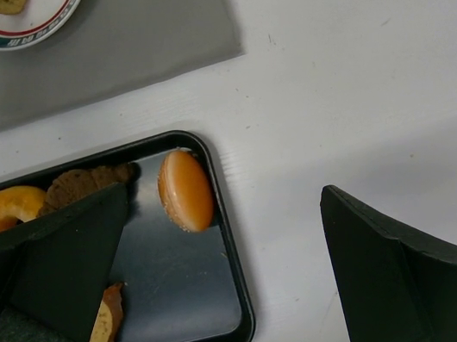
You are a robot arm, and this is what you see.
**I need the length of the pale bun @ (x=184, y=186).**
8.3 centimeters.

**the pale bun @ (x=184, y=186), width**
5.0 centimeters.

